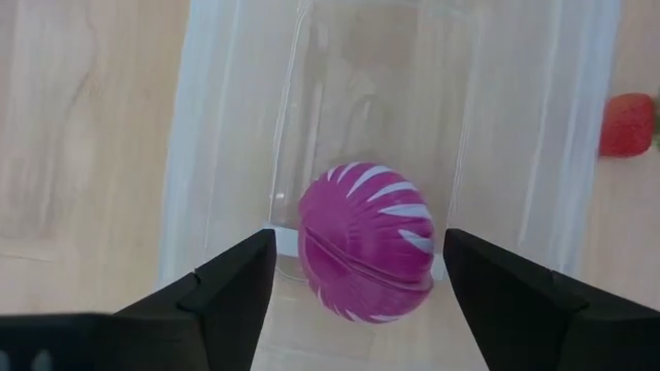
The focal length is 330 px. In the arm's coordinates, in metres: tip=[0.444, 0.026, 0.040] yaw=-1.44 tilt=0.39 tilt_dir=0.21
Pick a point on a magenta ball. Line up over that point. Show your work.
Magenta ball: pixel (367, 242)
Spot straight below the gripper: (363, 246)
Offset right in the image ~ 0.001 m
Offset up in the image ~ 0.002 m
Image right, in the arm's axes = (cos(yaw), sin(yaw)) = (cos(-1.44), sin(-1.44)) = (0.130, -0.991)
Image up, in the arm's axes = (-sin(yaw), cos(yaw)) = (0.991, 0.130)
Move = offset right * image right + offset up * image up = 0.001 * (0.130, -0.991) + 0.002 * (0.991, 0.130) = (0.002, -0.001) m
New position = tip + move = (0.444, 0.026) + (0.002, -0.001) = (0.446, 0.025) m
Length of the move = sqrt(0.002**2 + (-0.001)**2) = 0.002 m
Already lined up (within 0.02 m)? 0.002 < 0.02, so yes
